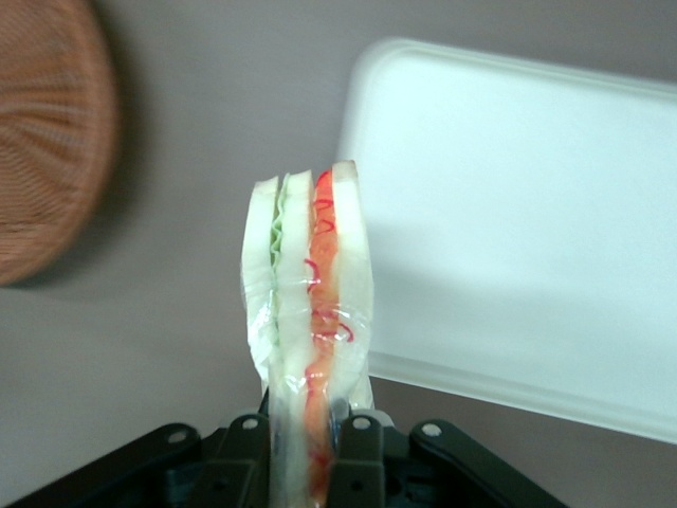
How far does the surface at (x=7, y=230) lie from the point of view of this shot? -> 35.0cm
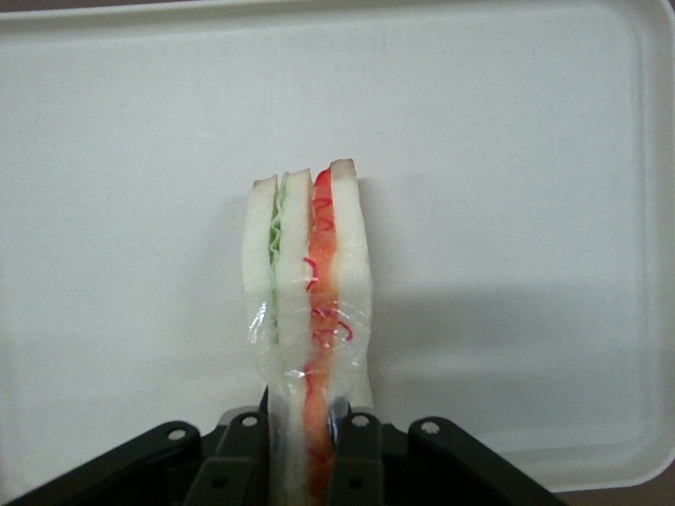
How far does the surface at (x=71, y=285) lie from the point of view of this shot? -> 21.5cm
